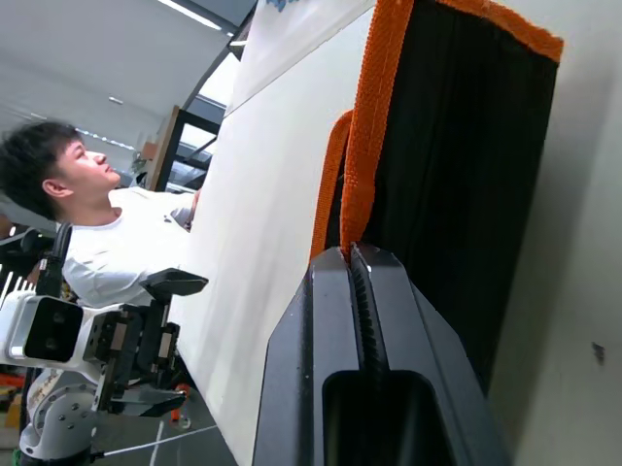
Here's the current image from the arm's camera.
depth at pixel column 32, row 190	87 cm
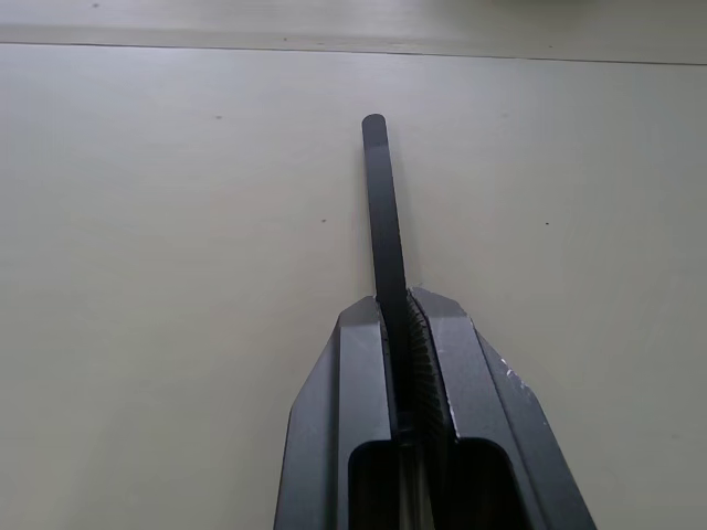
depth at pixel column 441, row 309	8 cm
